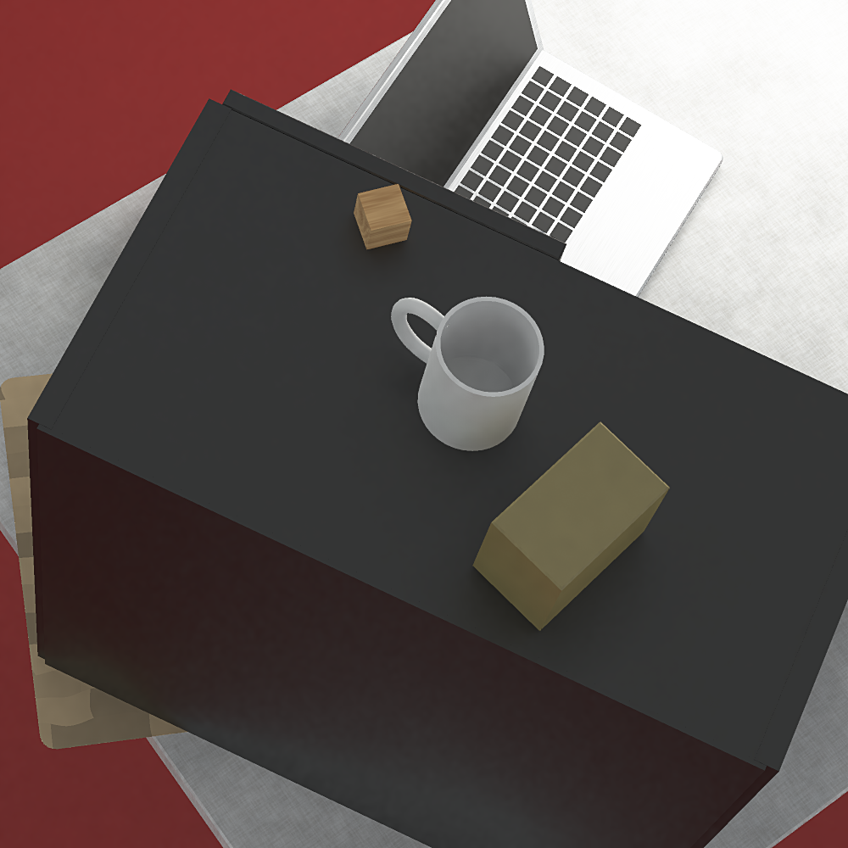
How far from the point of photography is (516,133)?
7.773 feet

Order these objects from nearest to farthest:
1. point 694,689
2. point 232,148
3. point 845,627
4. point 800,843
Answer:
point 694,689, point 232,148, point 845,627, point 800,843

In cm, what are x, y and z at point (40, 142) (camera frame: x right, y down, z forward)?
(-45.3, -33.3, 302.3)

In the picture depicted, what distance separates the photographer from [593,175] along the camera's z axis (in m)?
2.362

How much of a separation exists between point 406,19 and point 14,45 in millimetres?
478

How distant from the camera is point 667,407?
5.645 ft

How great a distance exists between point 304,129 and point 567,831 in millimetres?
564

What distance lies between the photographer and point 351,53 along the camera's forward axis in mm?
3122

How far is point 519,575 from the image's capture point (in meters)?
1.608

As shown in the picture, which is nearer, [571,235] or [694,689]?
[694,689]

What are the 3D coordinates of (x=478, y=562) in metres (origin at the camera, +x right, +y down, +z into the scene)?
(0.035, 0.089, 1.647)

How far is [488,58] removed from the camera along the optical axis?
2319 millimetres

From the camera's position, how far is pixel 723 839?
2.150 meters

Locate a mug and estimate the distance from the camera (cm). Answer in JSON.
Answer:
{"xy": [480, 360], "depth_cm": 171.2}

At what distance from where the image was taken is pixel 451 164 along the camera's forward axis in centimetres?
232.7

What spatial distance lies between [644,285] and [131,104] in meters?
0.948

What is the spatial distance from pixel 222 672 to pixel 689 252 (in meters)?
0.672

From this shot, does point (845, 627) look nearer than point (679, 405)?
No
